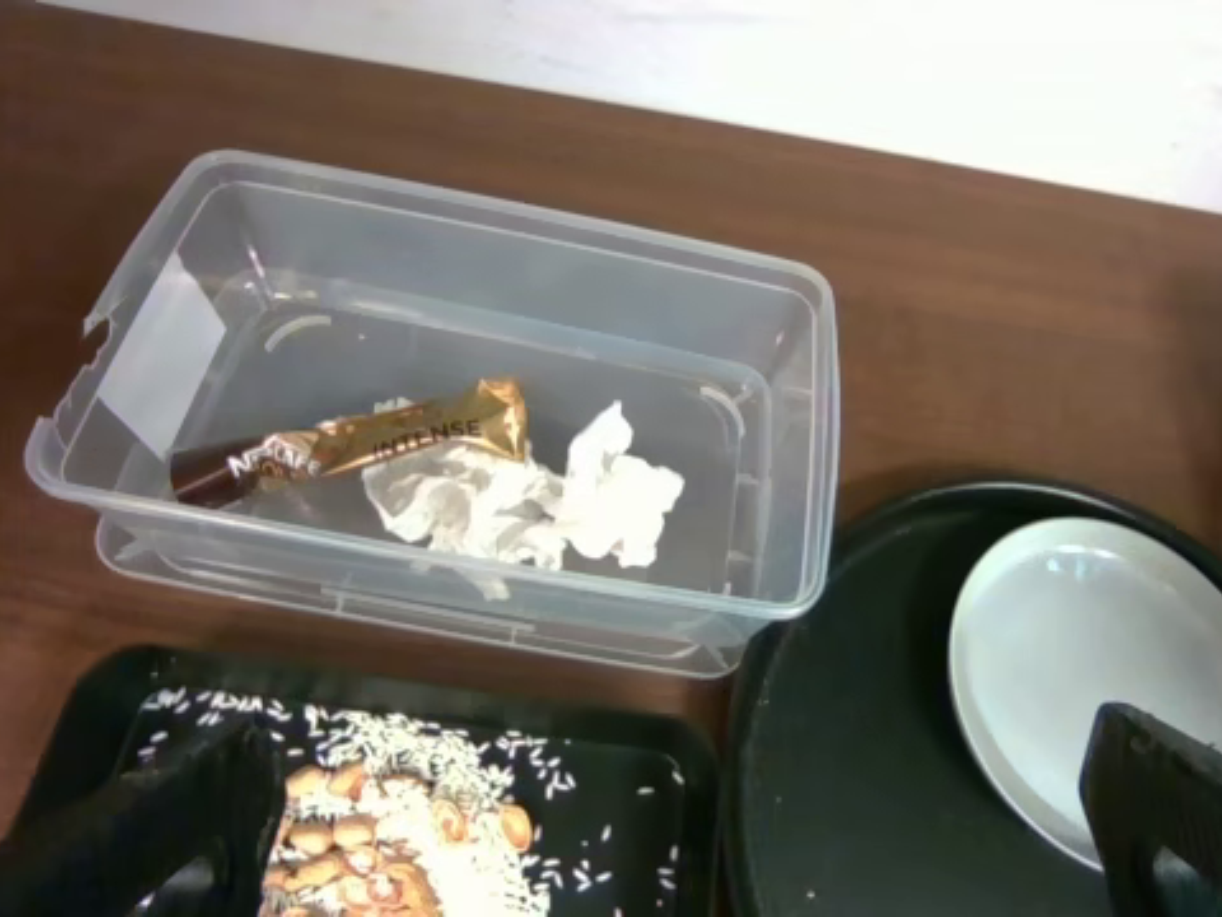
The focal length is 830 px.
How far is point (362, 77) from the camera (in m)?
0.57
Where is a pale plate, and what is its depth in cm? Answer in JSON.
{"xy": [1090, 620], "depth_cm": 46.4}
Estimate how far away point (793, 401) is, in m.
0.43
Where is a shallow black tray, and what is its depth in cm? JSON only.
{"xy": [871, 826], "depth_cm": 39.7}
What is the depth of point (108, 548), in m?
0.40
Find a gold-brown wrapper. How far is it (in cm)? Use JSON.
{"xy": [479, 419], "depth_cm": 40.5}
